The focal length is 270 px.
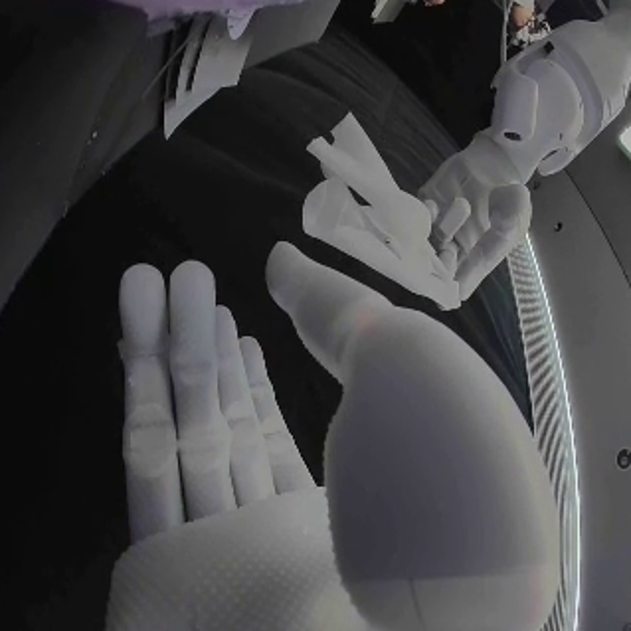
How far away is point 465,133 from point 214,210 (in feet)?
8.528

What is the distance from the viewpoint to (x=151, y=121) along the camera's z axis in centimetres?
21.0

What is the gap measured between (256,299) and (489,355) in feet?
3.485

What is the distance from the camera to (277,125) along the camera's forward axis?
82.5 cm

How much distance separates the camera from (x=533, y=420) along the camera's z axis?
3.781ft

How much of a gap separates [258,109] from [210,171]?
333 mm

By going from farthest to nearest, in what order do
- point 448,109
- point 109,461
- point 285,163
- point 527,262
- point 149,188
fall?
point 448,109 > point 527,262 > point 285,163 > point 149,188 > point 109,461

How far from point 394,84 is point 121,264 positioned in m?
2.181

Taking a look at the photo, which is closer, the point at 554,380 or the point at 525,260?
the point at 554,380

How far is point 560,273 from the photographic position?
51.63 inches

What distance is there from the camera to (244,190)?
0.651m

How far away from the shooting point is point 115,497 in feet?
1.013

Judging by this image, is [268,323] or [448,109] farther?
[448,109]

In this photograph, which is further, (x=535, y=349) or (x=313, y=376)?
(x=535, y=349)

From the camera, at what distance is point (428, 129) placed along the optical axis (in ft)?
5.830

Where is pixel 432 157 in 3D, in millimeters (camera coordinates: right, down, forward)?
(728, -839, 1537)

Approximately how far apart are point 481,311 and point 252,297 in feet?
3.649

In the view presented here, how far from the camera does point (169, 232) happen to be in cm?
50.9

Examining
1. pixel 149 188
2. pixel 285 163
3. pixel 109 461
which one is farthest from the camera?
pixel 285 163

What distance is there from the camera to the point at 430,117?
6.549 feet

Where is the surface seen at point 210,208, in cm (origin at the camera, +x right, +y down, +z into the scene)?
(-23.9, -20.1, 58.0)

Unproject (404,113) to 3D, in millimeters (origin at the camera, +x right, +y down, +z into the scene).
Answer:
(580, -1123, 1605)

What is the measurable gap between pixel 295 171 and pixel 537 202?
2.104 m
